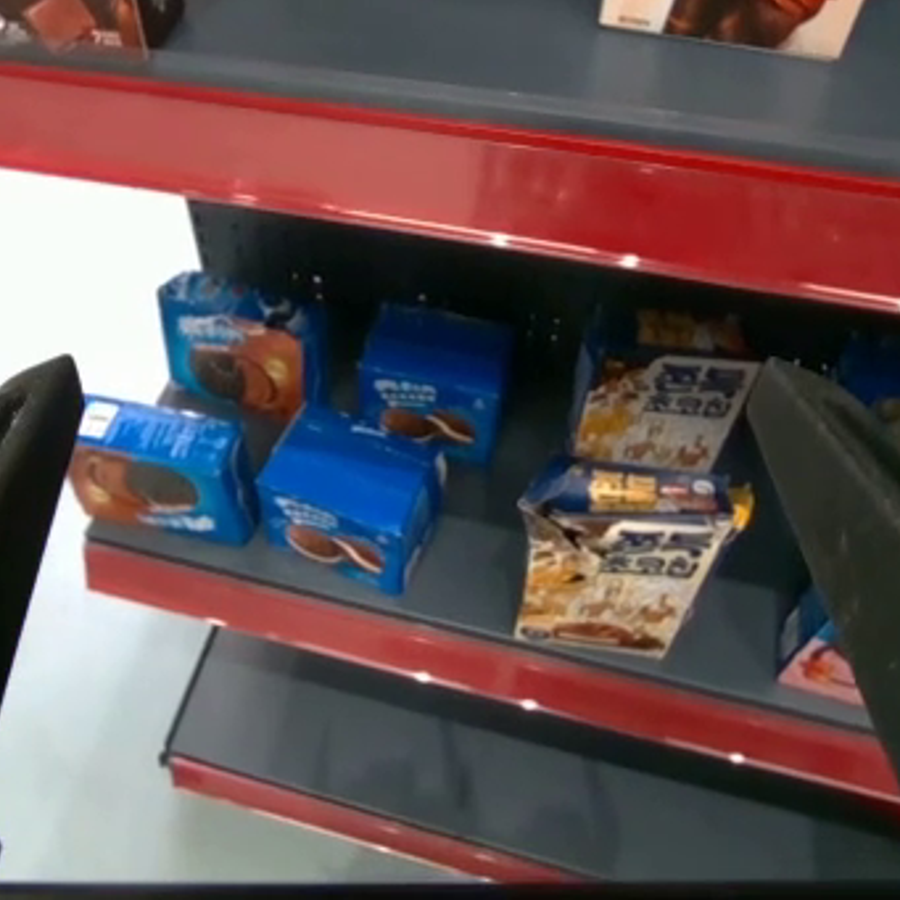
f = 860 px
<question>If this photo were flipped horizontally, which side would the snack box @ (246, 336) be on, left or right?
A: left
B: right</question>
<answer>B</answer>
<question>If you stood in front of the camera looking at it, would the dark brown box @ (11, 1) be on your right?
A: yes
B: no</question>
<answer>A</answer>
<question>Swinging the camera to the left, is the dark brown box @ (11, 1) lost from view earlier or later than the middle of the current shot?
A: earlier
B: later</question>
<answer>B</answer>
